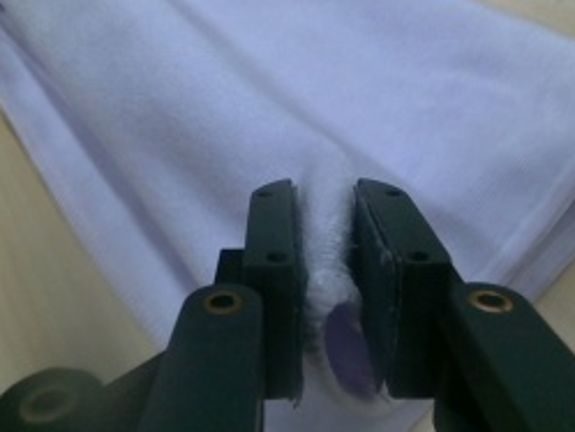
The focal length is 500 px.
Operator: How far away does the point at (x=414, y=17) sit from the point where this was shot?
Robot: about 0.203 m
Operator: I'd like to know the distance between the point at (x=391, y=361) and the point at (x=255, y=310).
Robot: about 0.024 m
Operator: Which one is deeper in the image, the point at (x=155, y=188) or the point at (x=391, y=361)?
Robot: the point at (x=155, y=188)
Operator: The point at (x=550, y=216) or the point at (x=255, y=310), farther from camera?
Robot: the point at (x=550, y=216)
